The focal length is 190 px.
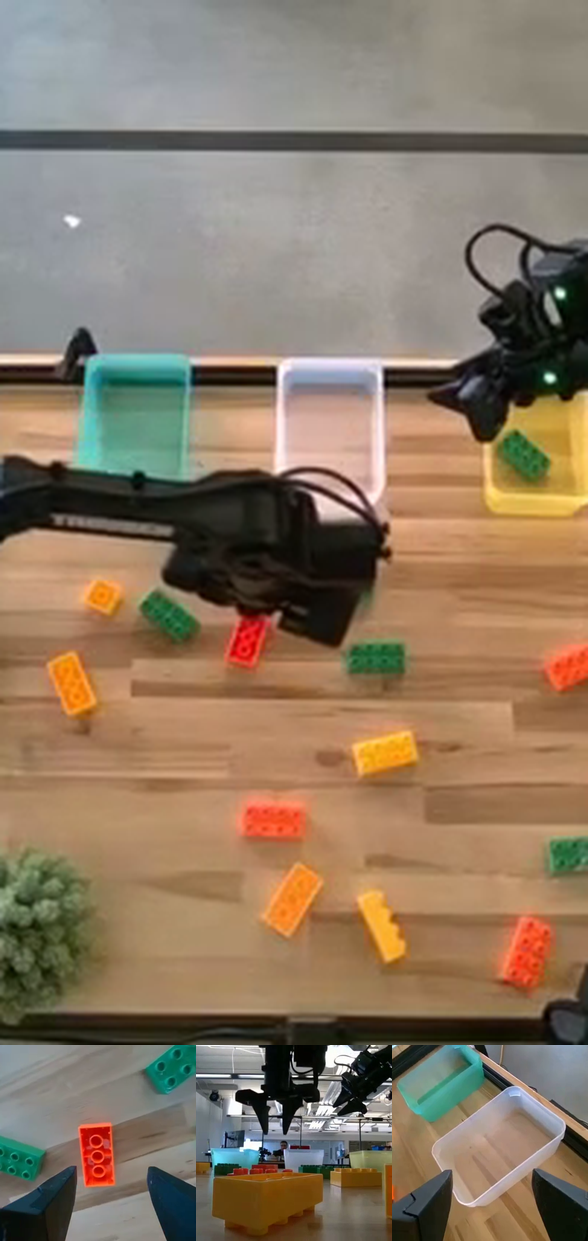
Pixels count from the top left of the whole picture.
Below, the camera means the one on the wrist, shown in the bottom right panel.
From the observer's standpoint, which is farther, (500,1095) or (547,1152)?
(500,1095)

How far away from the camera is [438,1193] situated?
0.08 m

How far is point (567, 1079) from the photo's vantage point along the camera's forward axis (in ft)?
4.71

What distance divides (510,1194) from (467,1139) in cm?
12.6

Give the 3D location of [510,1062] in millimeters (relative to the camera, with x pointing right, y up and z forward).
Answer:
(183, 730, 1702)

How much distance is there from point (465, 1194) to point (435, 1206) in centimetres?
26.1

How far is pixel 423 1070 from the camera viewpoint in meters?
0.45

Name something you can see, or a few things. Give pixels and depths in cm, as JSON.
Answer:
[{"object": "white bin", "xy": [500, 1153], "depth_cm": 34.4}, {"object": "teal bin", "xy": [441, 1079], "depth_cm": 49.2}]

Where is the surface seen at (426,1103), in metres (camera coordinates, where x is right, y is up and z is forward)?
(-0.132, 0.082, 0.382)

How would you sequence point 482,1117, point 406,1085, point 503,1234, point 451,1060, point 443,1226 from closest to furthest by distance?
point 443,1226, point 503,1234, point 482,1117, point 406,1085, point 451,1060

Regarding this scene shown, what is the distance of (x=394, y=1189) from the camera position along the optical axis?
372 mm

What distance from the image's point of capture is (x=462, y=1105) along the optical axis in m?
0.43

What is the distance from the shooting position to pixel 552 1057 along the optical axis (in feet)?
5.18

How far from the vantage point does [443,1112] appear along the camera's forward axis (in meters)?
0.43

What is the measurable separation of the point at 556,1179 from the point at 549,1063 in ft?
5.49

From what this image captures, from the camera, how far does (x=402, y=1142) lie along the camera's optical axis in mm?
427

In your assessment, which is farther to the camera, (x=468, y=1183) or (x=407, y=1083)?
(x=407, y=1083)

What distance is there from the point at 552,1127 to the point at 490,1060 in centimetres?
25.9
